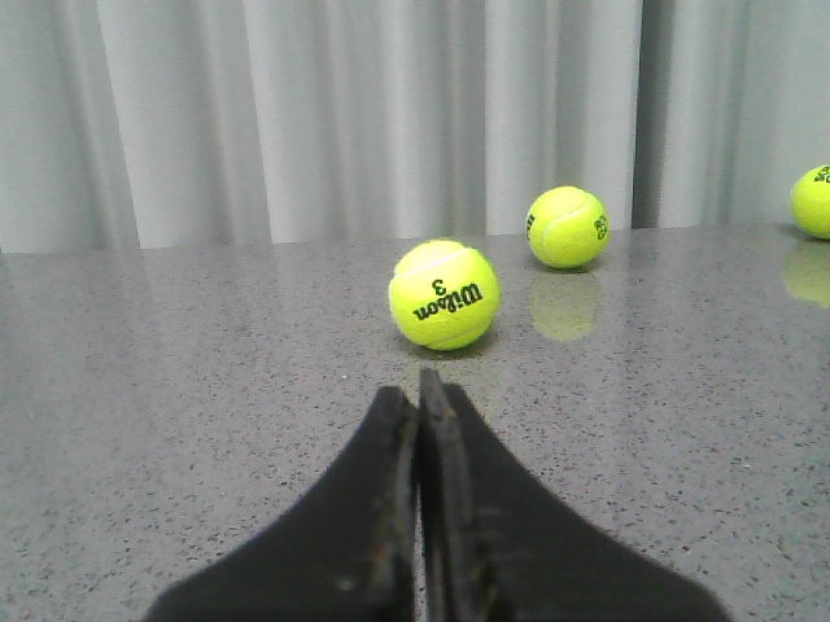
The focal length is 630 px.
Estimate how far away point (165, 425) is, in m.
0.331
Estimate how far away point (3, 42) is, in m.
0.624
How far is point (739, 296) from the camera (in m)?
0.454
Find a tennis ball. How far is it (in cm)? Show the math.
Location: (445, 294)
Opposite edges: (395, 274), (494, 317)
Size in pixels = sqrt((494 - 395)**2 + (317 - 274)**2) = 108 px
Real size ~ 6.5 cm
Distance = focal length * real size / size in pixels = 630 * 6.5 / 108 = 37.9 cm
